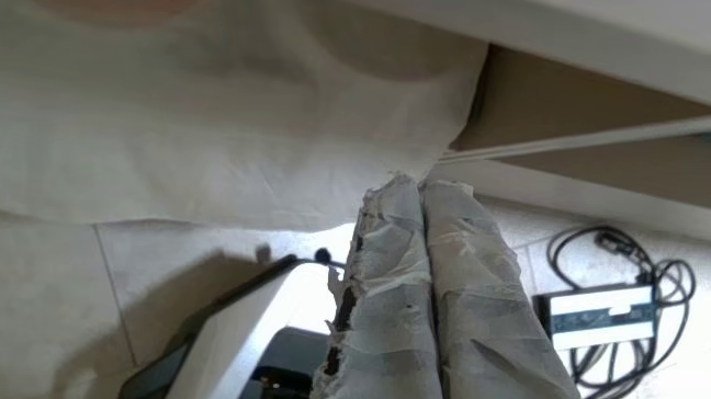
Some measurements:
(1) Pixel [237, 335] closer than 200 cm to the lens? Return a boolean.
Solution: True
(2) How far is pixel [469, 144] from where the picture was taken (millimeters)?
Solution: That's 793 mm.
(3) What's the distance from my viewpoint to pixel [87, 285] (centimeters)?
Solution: Pixel [87, 285] sits about 104.3 cm away.
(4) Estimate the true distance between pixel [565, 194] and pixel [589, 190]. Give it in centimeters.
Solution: About 9.0 cm.
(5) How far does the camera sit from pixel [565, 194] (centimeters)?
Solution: Close to 100.2 cm.
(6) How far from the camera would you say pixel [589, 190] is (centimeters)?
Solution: I'd estimate 91.2 cm.
